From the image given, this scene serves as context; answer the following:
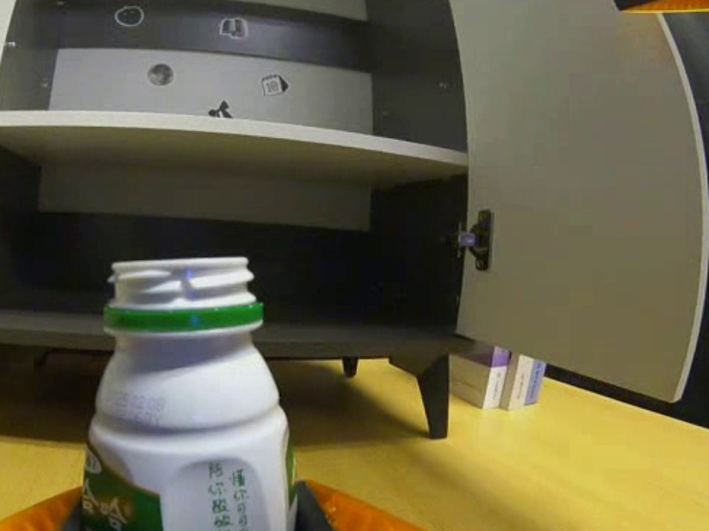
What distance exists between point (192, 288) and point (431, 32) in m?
0.578

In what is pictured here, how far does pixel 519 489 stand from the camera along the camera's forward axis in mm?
398

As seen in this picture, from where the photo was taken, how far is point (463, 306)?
47.5 centimetres

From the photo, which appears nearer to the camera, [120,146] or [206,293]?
[206,293]

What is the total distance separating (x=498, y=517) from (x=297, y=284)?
452mm

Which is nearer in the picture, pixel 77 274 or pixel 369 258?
pixel 77 274

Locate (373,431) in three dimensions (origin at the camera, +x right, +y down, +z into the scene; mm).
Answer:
(33, 216, 517)

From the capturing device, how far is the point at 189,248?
60.2cm

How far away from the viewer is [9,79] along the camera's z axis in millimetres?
349

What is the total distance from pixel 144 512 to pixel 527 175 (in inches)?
15.92

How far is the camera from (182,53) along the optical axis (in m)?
0.610

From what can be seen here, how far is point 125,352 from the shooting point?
0.316 feet

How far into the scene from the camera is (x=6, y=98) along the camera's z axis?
0.352 metres

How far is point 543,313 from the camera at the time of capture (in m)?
0.375

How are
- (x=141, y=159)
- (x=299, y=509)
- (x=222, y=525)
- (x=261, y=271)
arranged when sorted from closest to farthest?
(x=222, y=525)
(x=299, y=509)
(x=141, y=159)
(x=261, y=271)

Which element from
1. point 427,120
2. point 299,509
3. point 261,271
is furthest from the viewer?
point 261,271

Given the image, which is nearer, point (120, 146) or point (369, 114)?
point (120, 146)

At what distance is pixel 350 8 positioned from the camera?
2.373ft

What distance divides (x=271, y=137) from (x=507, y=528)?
43.7 centimetres

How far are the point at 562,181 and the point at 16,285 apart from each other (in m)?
0.575

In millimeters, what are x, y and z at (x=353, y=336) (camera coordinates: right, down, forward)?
(0, 76, 443)

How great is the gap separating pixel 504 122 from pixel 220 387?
1.363 ft

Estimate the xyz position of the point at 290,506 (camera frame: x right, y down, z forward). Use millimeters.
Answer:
(-12, 74, 111)
